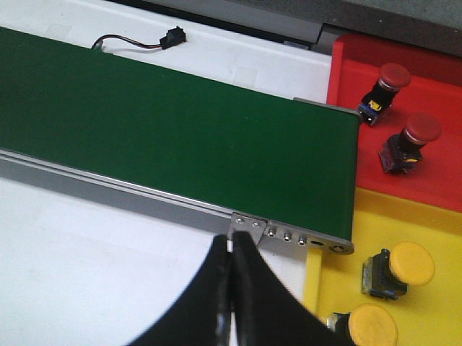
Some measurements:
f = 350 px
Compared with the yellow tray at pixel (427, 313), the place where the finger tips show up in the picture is higher.
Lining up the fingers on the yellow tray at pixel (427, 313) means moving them 19.4cm right and 19.4cm down.
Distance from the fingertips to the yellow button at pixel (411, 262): 24.8cm.
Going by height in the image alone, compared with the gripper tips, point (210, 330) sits lower.
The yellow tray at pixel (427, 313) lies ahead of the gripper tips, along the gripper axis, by 18.6cm.
